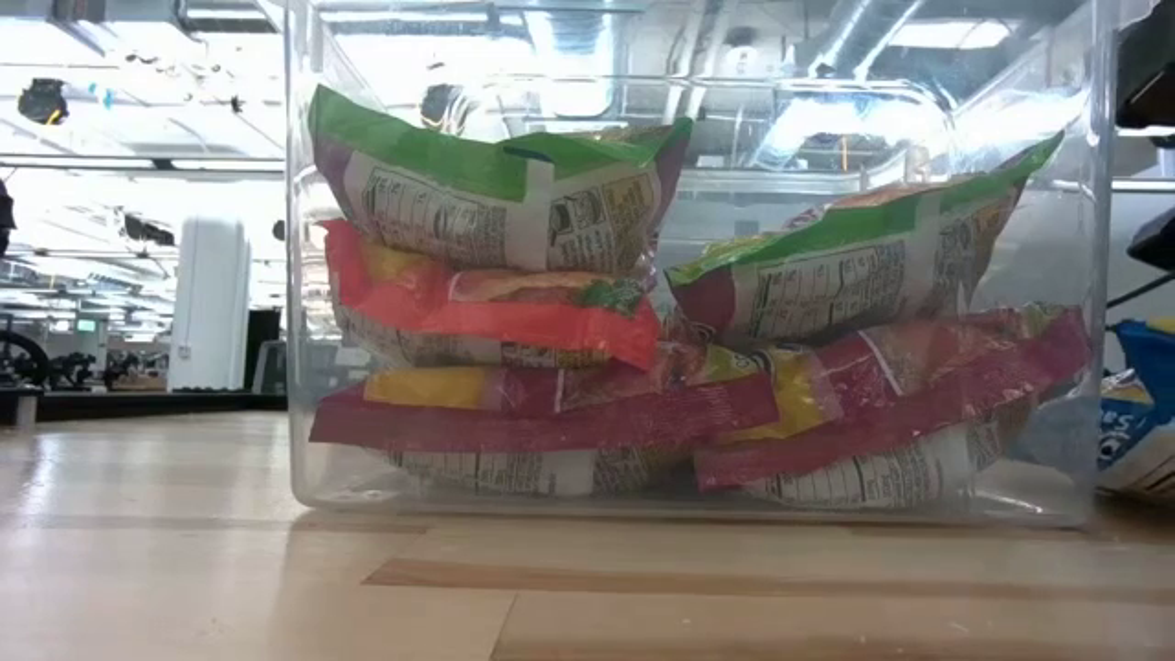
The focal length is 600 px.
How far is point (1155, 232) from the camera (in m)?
0.262
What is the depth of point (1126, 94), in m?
0.225
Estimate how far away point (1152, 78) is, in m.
0.209
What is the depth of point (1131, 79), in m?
0.223
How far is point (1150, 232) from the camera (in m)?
0.268
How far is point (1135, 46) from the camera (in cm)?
22.3
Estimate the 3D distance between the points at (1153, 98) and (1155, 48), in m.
0.018
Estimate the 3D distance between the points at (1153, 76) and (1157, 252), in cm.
10.9
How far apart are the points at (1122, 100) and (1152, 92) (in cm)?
1.1
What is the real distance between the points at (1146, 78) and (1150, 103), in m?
0.015
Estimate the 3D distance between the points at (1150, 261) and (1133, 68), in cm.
10.3
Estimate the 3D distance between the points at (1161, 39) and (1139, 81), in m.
0.015
